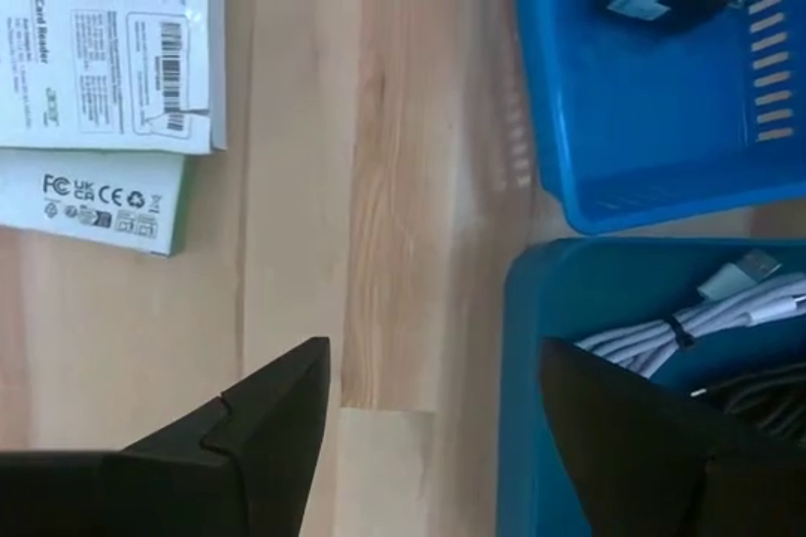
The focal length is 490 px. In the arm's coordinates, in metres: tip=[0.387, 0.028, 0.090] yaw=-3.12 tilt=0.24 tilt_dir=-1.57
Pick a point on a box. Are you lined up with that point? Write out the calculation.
Box: at (91, 196)
Going straight down, the gripper lands at: (412, 286)
Offset right in the picture ≈ -0.127 m
Offset up in the picture ≈ 0.038 m
Picture right, in the arm's axes = (cos(yaw), sin(yaw)) = (cos(-3.12), sin(-3.12)) = (-1.000, -0.022)
Picture up, in the arm's axes = (-sin(yaw), cos(yaw)) = (0.022, -1.000)
Move = offset right * picture right + offset up * picture up = -0.127 * (-1.000, -0.022) + 0.038 * (0.022, -1.000) = (0.128, -0.035) m
Goal = tip + move = (0.387, 0.028) + (0.128, -0.035) = (0.515, -0.007) m
Length of the move = sqrt(0.128^2 + (-0.035)^2) = 0.133 m
Lined up (within 0.02 m)? 0.133 >= 0.02, so no
